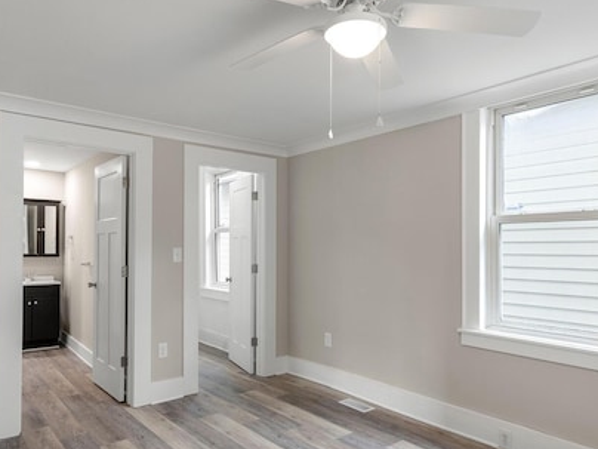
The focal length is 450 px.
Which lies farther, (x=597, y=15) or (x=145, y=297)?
(x=145, y=297)

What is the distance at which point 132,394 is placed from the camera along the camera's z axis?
3.60 meters

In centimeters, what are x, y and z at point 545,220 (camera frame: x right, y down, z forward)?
(154, -2, 282)

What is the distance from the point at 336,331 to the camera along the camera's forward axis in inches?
162

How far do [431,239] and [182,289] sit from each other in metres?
2.16

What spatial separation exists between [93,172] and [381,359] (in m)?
3.53

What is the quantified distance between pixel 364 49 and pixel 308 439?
2.48 metres

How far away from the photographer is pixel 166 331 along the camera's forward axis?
3.82 meters

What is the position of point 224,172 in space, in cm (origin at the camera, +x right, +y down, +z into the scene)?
(-102, -69, 618)

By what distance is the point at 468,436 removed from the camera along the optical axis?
301 centimetres

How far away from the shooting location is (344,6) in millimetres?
1678

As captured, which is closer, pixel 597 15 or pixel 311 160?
pixel 597 15

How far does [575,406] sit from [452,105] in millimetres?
2080

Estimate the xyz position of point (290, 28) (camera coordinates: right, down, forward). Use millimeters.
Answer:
(-38, -910, 2178)

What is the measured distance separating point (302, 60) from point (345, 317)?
2.34 metres

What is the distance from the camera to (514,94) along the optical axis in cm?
294

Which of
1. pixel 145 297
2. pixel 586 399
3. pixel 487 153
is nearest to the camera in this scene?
pixel 586 399

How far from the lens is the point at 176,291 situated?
12.8ft

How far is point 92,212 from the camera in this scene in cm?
494

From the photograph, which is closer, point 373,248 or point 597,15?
point 597,15

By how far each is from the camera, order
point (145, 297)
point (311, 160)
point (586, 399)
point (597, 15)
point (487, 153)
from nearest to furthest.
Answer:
point (597, 15) → point (586, 399) → point (487, 153) → point (145, 297) → point (311, 160)

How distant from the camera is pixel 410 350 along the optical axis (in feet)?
11.4

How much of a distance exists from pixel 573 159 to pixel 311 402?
8.64ft
